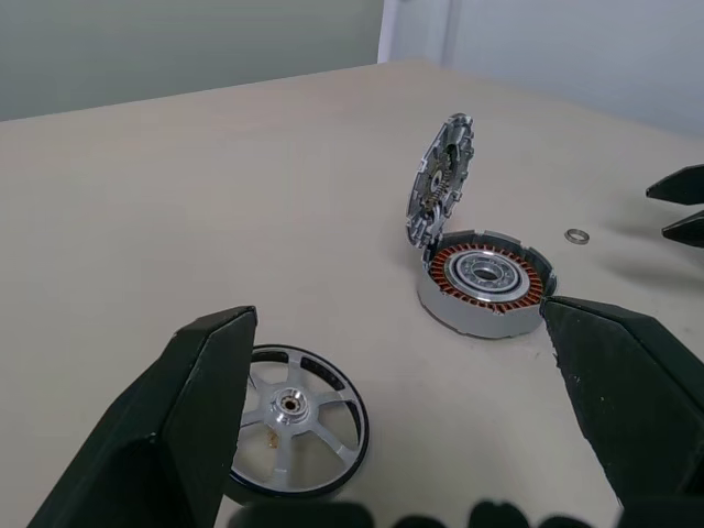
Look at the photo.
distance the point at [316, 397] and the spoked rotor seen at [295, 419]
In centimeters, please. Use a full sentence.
The point at [316, 397] and the spoked rotor seen at [295, 419] are 1.5 cm apart.

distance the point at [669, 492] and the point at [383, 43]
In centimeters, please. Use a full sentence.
The point at [669, 492] and the point at [383, 43] are 112.2 cm apart.

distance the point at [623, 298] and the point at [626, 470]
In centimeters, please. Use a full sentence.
The point at [623, 298] and the point at [626, 470] are 26.4 cm apart.

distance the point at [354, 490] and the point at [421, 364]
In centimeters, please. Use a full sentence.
The point at [354, 490] and the point at [421, 364] are 7.9 cm apart.

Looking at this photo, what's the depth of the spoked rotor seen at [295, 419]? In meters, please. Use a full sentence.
The estimated depth of the spoked rotor seen at [295, 419] from the camera is 0.195 m.

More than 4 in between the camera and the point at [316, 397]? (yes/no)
Yes

